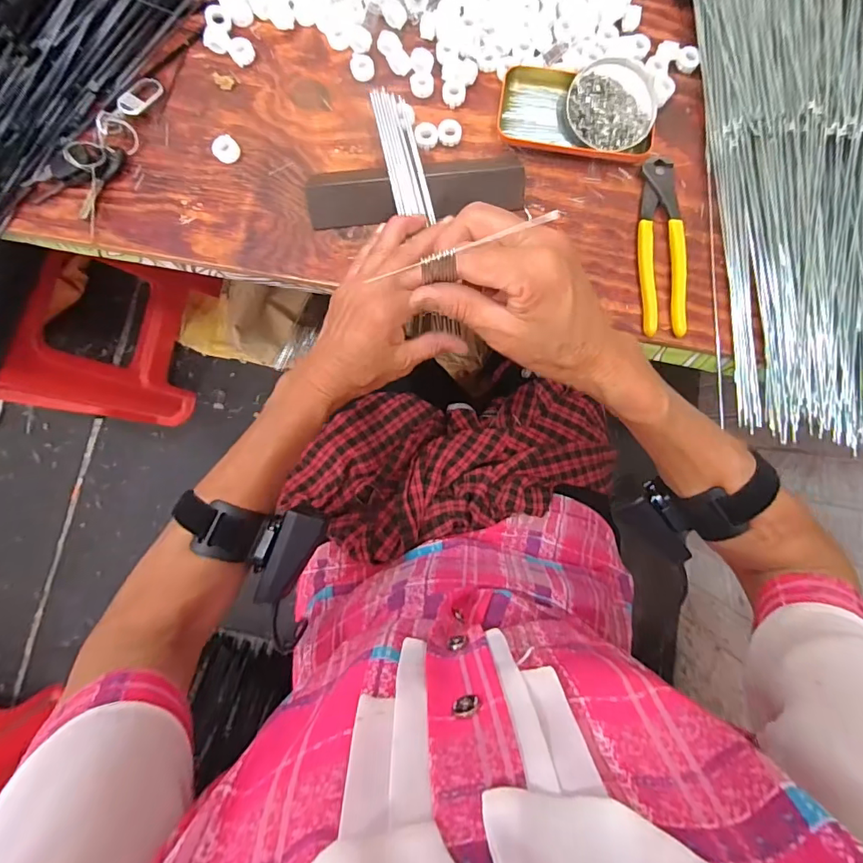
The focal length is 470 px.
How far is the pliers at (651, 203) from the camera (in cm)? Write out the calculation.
Edge pixels: (651, 158), (653, 337)
True size parallel to the image plane ≈ 16.6 cm
Size in pixels = √((653 − 651)² + (337 − 158)²) = 179 px
Distance from the camera = focal length × true size / size in pixels = 470 × 16.6 / 179 = 43.6 cm
